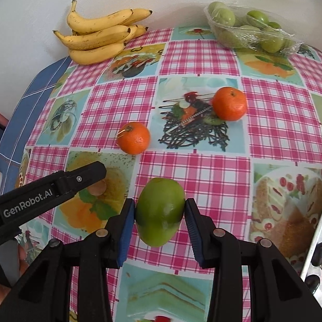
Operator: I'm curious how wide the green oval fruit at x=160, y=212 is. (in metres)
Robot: roughly 0.033 m
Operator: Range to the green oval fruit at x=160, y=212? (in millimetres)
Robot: Depth: 103 mm.
